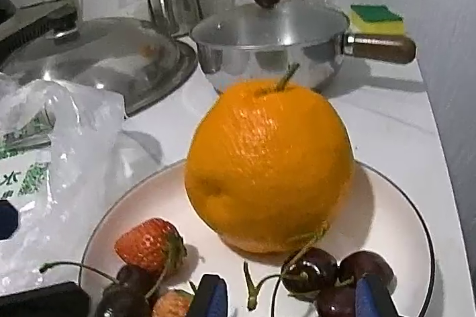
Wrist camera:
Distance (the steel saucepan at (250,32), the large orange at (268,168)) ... 28.8 cm
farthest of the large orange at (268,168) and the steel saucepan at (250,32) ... The steel saucepan
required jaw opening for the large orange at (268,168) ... 8.3 cm
